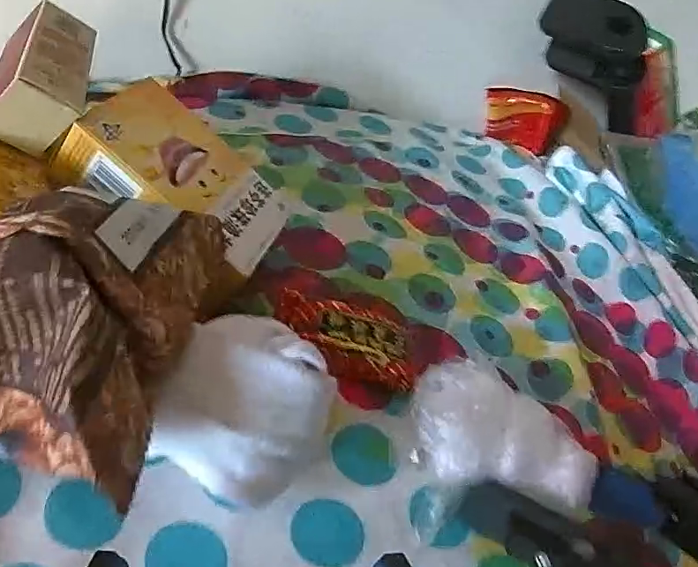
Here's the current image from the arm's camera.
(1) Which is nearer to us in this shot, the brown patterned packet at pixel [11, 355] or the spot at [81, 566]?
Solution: That would be the brown patterned packet at pixel [11, 355].
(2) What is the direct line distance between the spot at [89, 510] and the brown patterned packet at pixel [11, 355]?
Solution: About 68 millimetres, straight-line.
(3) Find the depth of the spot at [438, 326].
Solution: The camera is 245 millimetres from the spot at [438, 326].
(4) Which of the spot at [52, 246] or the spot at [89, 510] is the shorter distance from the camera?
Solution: That would be the spot at [52, 246].
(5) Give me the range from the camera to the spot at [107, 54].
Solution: The camera is 299 millimetres from the spot at [107, 54].
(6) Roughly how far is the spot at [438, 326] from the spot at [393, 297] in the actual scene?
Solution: Straight line: 24 millimetres.
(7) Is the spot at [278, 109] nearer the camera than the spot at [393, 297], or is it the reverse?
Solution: It looks like the spot at [393, 297] is nearer.
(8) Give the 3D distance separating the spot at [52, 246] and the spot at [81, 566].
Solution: Best guess: 91 millimetres.
